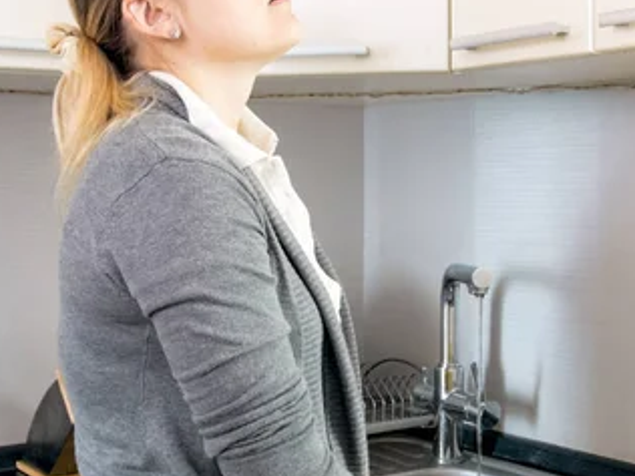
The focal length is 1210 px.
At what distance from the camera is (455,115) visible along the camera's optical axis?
2078 millimetres

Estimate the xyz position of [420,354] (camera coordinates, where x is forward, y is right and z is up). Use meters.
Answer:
(2.18, 0.18, -0.21)

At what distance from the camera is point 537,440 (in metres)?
1.95

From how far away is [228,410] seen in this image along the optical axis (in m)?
0.87

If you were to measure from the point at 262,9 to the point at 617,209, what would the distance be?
0.86 m

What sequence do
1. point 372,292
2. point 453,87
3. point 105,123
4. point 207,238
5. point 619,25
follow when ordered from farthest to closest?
point 372,292 → point 453,87 → point 619,25 → point 105,123 → point 207,238

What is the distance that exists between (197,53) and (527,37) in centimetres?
51

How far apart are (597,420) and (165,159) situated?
114 cm

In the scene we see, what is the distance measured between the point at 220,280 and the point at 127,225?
3.4 inches

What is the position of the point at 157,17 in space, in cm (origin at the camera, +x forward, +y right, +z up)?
(109, -14, 20)

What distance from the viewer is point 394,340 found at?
2230 millimetres

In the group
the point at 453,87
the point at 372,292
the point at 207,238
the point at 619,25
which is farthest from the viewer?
the point at 372,292

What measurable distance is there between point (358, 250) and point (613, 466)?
671 mm

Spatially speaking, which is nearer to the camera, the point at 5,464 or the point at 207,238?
the point at 207,238

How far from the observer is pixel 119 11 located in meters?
1.09

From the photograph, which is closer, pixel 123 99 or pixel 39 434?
pixel 123 99

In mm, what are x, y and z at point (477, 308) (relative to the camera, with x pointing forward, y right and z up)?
(2036, 267, -117)

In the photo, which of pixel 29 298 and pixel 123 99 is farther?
pixel 29 298

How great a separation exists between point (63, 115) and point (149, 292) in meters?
0.31

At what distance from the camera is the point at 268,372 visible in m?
0.88

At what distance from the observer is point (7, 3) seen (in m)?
1.58

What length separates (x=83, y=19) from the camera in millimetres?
1111

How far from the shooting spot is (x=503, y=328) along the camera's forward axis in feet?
6.57
